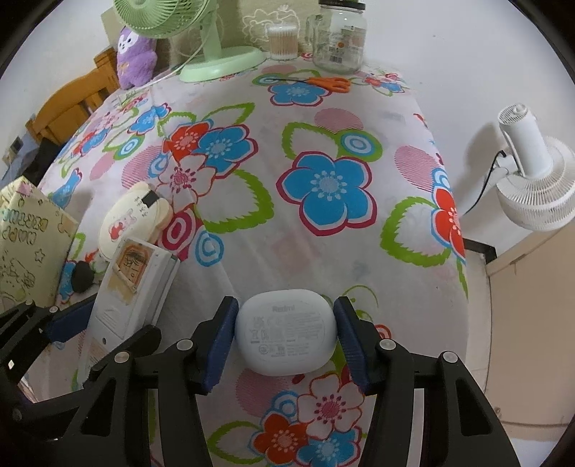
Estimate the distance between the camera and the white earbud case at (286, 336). 9.8 cm
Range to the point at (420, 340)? 11.6 cm
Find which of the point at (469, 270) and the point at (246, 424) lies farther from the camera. The point at (469, 270)
